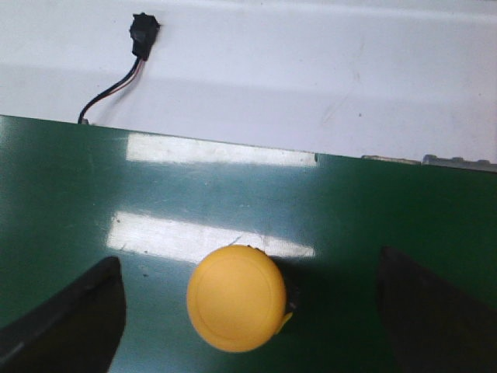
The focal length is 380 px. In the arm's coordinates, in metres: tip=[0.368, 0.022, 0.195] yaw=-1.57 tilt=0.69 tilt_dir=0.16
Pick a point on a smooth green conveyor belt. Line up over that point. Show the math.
Smooth green conveyor belt: pixel (94, 187)
Spot straight below the gripper: (263, 285)
Gap right in the image ≈ -0.115 m
Gap up in the image ≈ 0.066 m
Image right, in the arm's axes = (cos(yaw), sin(yaw)) = (cos(-1.57), sin(-1.57)) = (0.001, -1.000)
Image up, in the arm's axes = (-sin(yaw), cos(yaw)) = (1.000, 0.001)
Move = gap right × image right + gap up × image up = -0.115 × (0.001, -1.000) + 0.066 × (1.000, 0.001) = (0.066, 0.115) m
Target = tip + move = (0.368, 0.022) + (0.066, 0.115) = (0.434, 0.137) m
Length of the move = √(0.066² + 0.115²) = 0.133 m
Lined up already (within 0.02 m)? 0.133 ≥ 0.02, so no
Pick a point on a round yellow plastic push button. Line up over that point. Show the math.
Round yellow plastic push button: pixel (237, 297)
Spot straight below the gripper: (263, 285)
Gap right in the image ≈ -0.010 m
Gap up in the image ≈ -0.004 m
Image right, in the arm's axes = (cos(yaw), sin(yaw)) = (cos(-1.57), sin(-1.57)) = (0.001, -1.000)
Image up, in the arm's axes = (-sin(yaw), cos(yaw)) = (1.000, 0.001)
Move = gap right × image right + gap up × image up = -0.010 × (0.001, -1.000) + (-0.004) × (1.000, 0.001) = (-0.004, 0.010) m
Target = tip + move = (0.368, 0.022) + (-0.004, 0.010) = (0.364, 0.032) m
Length of the move = √((-0.004)² + 0.010²) = 0.011 m
Lined up already (within 0.02 m)? 0.011 < 0.02, so yes
